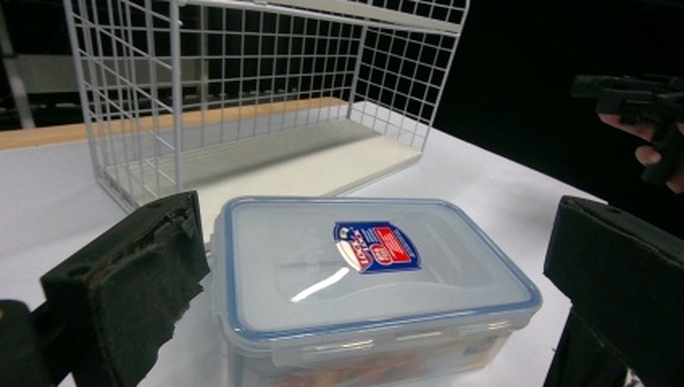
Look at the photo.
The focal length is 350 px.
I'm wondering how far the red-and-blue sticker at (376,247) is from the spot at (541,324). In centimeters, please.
17.9 centimeters.
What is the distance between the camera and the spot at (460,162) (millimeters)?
588 millimeters.
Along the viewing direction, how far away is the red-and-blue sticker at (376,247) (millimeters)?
231 millimeters.
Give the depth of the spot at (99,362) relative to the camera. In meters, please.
0.057 meters.
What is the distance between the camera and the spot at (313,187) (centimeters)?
39.2 centimeters.
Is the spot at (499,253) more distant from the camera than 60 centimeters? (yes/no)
No.
